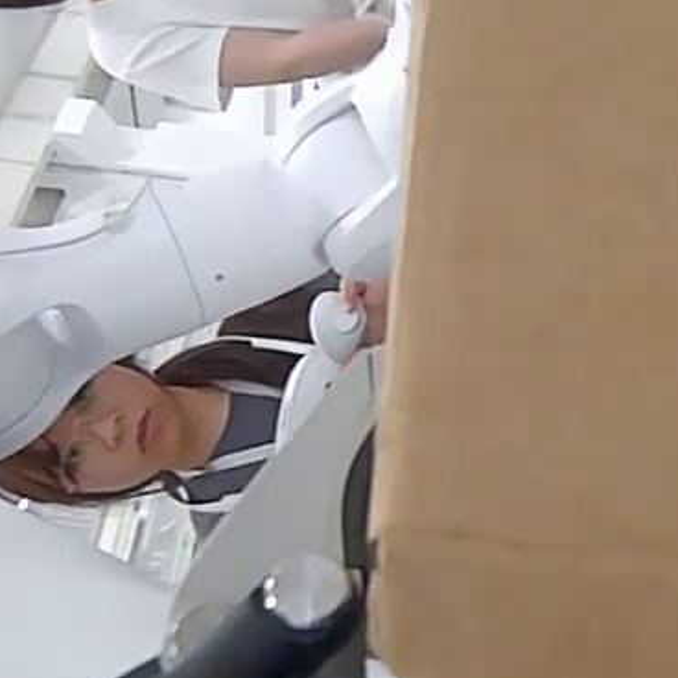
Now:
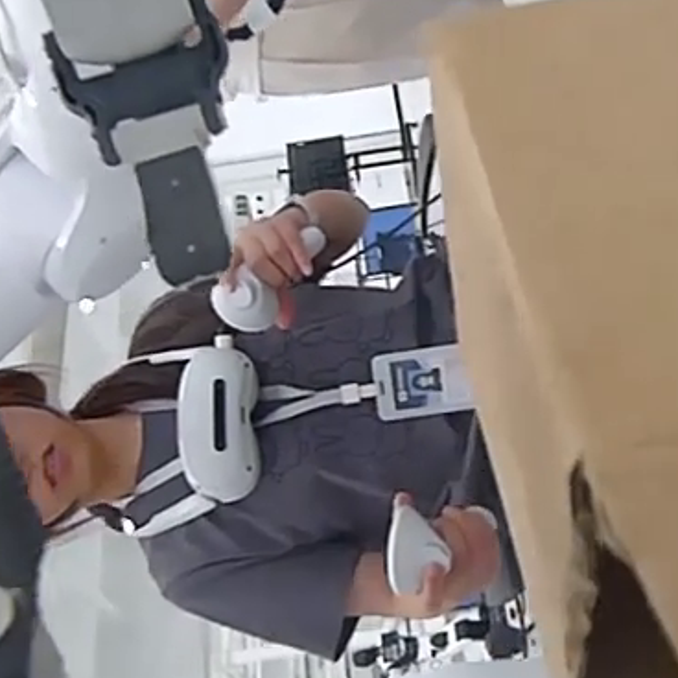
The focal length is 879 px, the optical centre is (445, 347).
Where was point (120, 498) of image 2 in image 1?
[190, 470]
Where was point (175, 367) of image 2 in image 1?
[286, 359]
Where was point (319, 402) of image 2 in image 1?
hidden
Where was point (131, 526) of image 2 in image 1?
[187, 497]
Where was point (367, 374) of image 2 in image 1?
hidden
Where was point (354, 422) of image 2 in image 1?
hidden
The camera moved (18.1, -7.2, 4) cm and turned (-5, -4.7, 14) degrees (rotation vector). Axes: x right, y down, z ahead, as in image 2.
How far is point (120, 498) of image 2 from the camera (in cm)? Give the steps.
Same point in image 1: (190, 470)
Lens distortion: small
Corrected for the turn = (190, 470) rotated by (5, 4.7, -14) degrees = (295, 439)
Disparity in x = 295 - 120 = 175 px
Pixels from centre = 295 - 445 = -150 px
Depth = (focal length × move right - pixels from centre × move ahead) / disparity = (879 × 18.1 - (-150) × 4) / 175 = (15909.9 - (-600)) / 175 = 16509.9 / 175 = 94.3 cm
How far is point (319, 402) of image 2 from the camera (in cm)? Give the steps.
Same point in image 1: hidden, so can't triangulate
Estimated depth ≈ 93.7 cm
